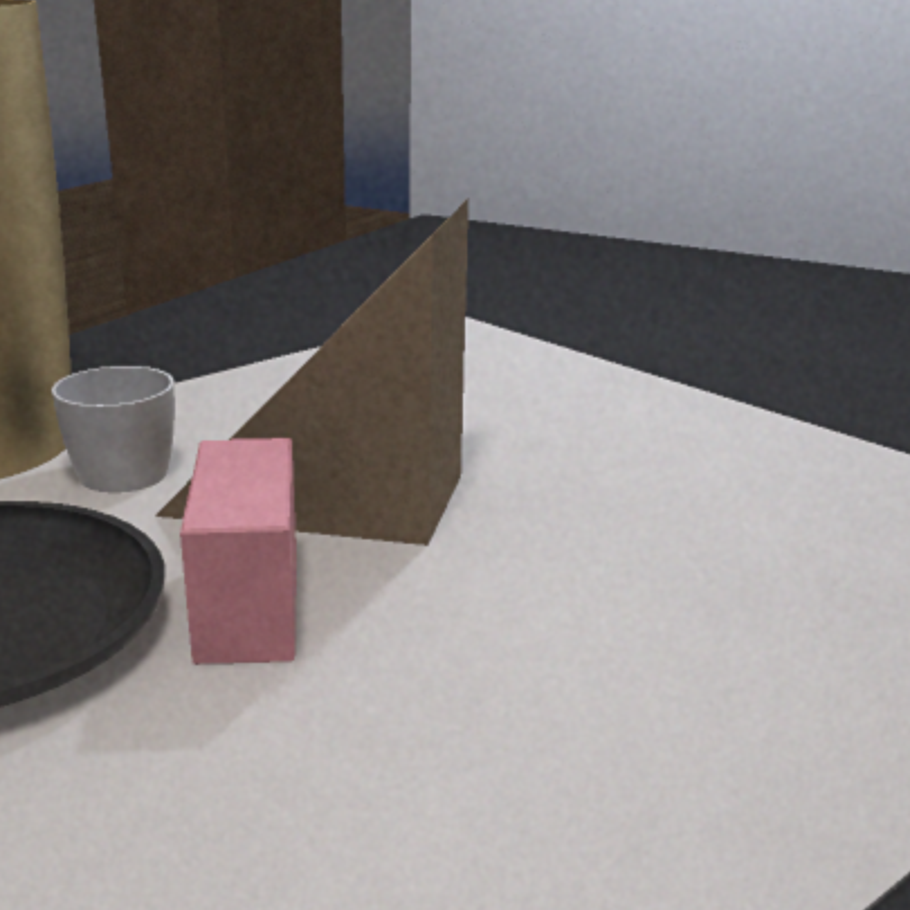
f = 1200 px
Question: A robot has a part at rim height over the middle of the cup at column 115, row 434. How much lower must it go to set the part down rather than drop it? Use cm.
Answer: 3.5

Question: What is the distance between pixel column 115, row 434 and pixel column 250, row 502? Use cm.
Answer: 12.3

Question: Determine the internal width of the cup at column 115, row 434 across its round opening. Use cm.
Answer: 4.5

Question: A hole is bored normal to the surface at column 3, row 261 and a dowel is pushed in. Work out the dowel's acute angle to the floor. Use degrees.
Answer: 2

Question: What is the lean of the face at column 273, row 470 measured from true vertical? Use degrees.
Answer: 90

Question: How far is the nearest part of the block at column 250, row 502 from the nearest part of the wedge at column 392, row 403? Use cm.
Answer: 2.0

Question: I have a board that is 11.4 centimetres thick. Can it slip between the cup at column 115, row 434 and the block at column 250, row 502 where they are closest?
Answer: No

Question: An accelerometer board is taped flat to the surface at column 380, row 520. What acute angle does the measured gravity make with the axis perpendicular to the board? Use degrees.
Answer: 90

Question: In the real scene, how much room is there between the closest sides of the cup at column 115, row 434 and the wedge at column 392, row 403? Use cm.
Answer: 1.0

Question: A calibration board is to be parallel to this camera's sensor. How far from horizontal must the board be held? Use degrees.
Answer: 67

